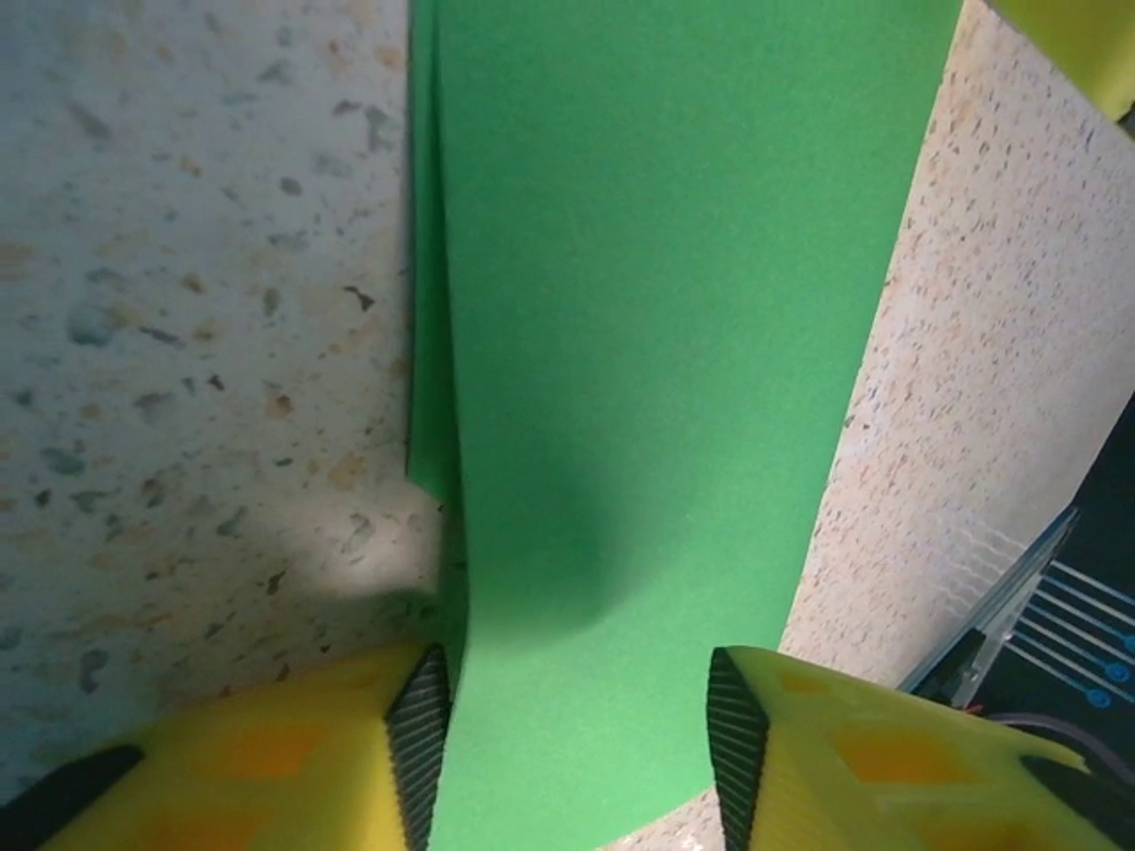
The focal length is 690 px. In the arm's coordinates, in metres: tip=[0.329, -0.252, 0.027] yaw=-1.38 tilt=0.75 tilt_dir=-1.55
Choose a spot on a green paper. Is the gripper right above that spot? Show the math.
Green paper: pixel (657, 320)
Going straight down, the gripper lands at: (509, 614)
Gap right in the picture ≈ 0.028 m
Gap up in the picture ≈ 0.039 m
Picture right, in the arm's axes = (cos(yaw), sin(yaw)) = (cos(-1.38), sin(-1.38)) = (0.190, -0.982)
Picture up, in the arm's axes = (-sin(yaw), cos(yaw)) = (0.982, 0.190)
Move = gap right × picture right + gap up × picture up = 0.028 × (0.190, -0.982) + 0.039 × (0.982, 0.190) = (0.044, -0.020) m
Goal = tip + move = (0.329, -0.252) + (0.044, -0.020) = (0.373, -0.272) m
Distance to move = √(0.044² + (-0.020)²) = 0.048 m
Lined up (within 0.02 m)? 0.048 ≥ 0.02, so no
